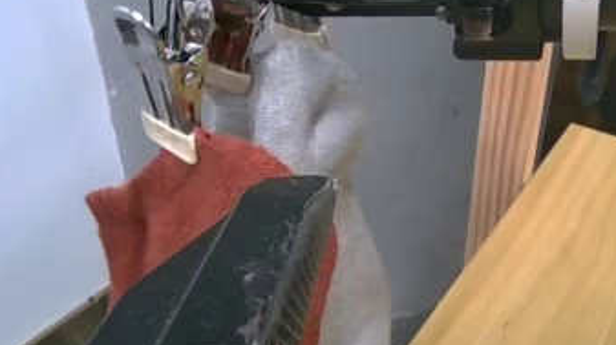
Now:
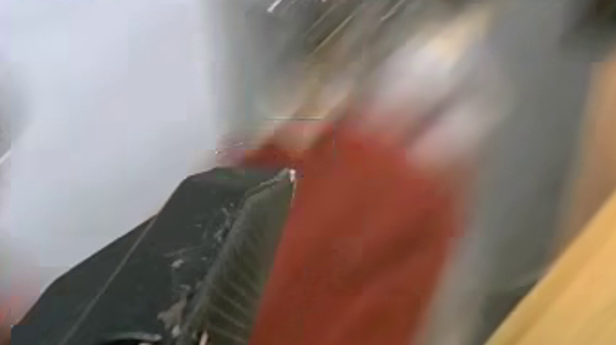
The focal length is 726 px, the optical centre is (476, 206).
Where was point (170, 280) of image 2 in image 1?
on the gripper
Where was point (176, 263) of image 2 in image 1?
on the gripper
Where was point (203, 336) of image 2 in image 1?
on the gripper
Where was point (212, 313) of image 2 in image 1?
on the gripper
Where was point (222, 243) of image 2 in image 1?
on the gripper
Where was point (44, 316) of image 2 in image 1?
on the gripper
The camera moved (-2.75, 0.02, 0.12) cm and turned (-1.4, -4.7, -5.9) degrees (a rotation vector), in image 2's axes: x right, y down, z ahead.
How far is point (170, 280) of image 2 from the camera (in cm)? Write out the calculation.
In image 1: it moves with the camera, so can't triangulate
Depth by eye ≈ 6.9 cm
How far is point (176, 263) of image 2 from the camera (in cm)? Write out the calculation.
In image 1: it moves with the camera, so can't triangulate
Depth by eye ≈ 7.1 cm
